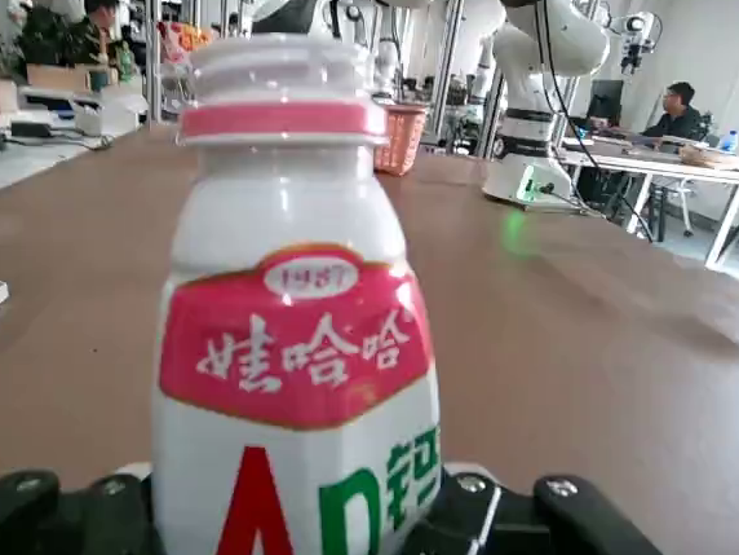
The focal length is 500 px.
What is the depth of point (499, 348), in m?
0.50
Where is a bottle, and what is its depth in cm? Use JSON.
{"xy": [297, 339], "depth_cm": 7.4}
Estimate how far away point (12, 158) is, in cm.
100.7
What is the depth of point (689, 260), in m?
0.89
